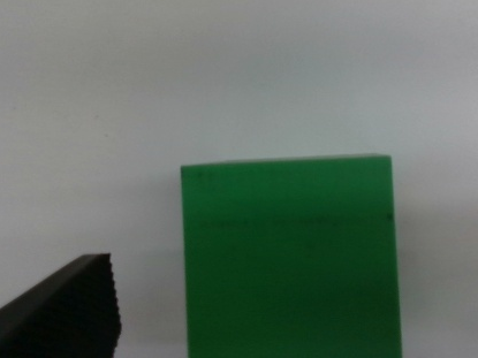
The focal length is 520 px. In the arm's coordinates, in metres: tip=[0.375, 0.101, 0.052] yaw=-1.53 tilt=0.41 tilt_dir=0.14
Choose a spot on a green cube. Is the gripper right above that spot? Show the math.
Green cube: pixel (288, 253)
Spot straight below the gripper: (318, 294)
Gap right in the picture ≈ -0.007 m
Gap up in the picture ≈ 0.009 m
Picture right, in the arm's axes = (cos(yaw), sin(yaw)) = (cos(-1.53), sin(-1.53)) = (0.041, -0.999)
Picture up, in the arm's axes = (-sin(yaw), cos(yaw)) = (0.999, 0.041)
Move = gap right * picture right + gap up * picture up = -0.007 * (0.041, -0.999) + 0.009 * (0.999, 0.041) = (0.009, 0.007) m
Goal = tip + move = (0.375, 0.101) + (0.009, 0.007) = (0.384, 0.108) m
Length of the move = sqrt(0.009^2 + 0.007^2) = 0.011 m
Lined up (within 0.02 m)? 0.011 < 0.02, so yes
